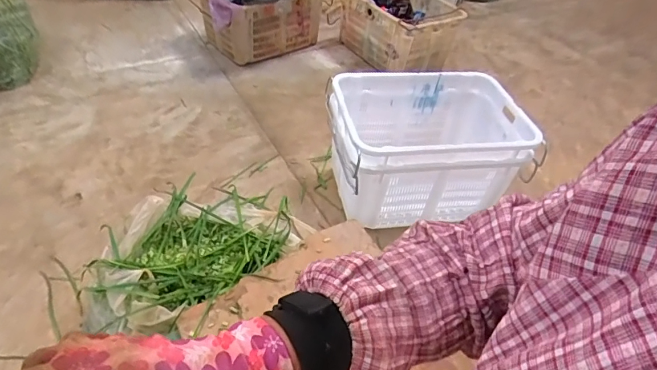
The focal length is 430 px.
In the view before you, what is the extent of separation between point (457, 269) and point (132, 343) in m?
0.225

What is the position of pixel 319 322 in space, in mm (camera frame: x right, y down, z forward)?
(-6, 90, 281)

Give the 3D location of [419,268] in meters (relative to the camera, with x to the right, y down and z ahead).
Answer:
(0.069, 0.063, 0.325)

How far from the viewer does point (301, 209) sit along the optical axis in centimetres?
172.1

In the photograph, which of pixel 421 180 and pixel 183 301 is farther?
pixel 421 180

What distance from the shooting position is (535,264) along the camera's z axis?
0.850 ft

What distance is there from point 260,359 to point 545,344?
0.165 meters

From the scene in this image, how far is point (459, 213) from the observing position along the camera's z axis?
1.754 metres

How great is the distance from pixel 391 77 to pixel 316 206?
60.5 centimetres

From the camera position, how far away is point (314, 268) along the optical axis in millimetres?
329

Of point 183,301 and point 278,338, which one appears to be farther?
point 183,301

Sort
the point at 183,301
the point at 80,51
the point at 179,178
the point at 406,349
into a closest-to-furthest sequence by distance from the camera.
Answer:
the point at 406,349 → the point at 183,301 → the point at 179,178 → the point at 80,51

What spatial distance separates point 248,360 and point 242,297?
772mm

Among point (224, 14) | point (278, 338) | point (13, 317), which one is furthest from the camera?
point (224, 14)

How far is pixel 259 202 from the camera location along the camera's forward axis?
1.777m

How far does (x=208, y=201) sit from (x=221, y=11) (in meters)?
1.043

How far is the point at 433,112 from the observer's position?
190.1 centimetres

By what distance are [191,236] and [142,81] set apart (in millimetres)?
1334

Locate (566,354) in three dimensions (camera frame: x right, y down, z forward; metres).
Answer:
(0.124, 0.088, 0.223)

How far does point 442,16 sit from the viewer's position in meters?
2.697

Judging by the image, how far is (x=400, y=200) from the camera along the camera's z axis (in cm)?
160.3

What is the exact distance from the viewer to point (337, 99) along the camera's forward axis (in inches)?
62.26
